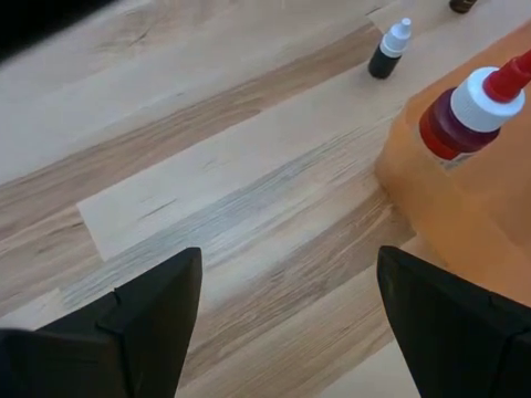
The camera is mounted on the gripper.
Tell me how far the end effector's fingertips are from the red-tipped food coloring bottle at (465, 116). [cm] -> Roughly 13.3 cm.
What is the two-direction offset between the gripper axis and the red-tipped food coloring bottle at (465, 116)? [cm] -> Right by 9.3 cm and up by 3.5 cm.
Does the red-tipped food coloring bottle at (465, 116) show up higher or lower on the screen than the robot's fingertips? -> Higher.
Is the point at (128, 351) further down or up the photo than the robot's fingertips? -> Down.
